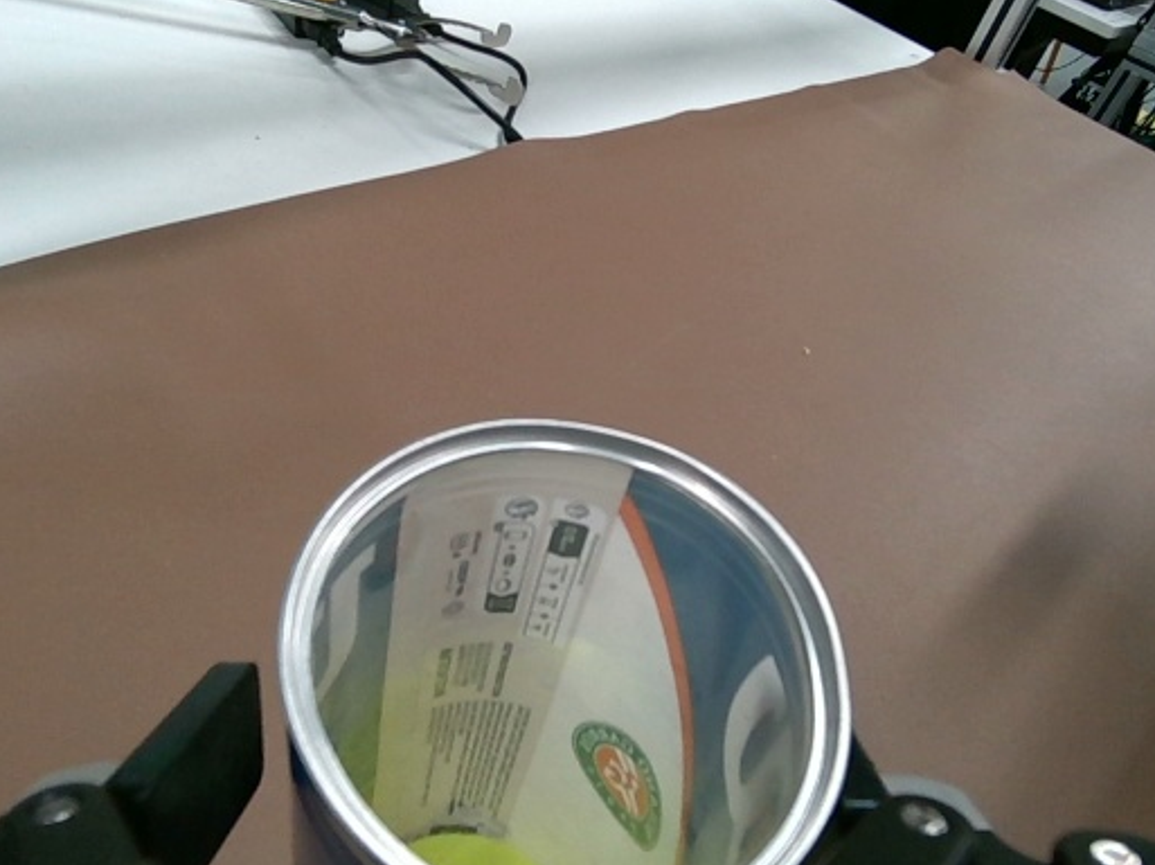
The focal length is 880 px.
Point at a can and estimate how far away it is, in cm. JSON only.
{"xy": [563, 674], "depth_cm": 18.4}
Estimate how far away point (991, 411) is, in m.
0.53
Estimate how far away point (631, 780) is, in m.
0.19
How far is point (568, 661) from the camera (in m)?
0.18
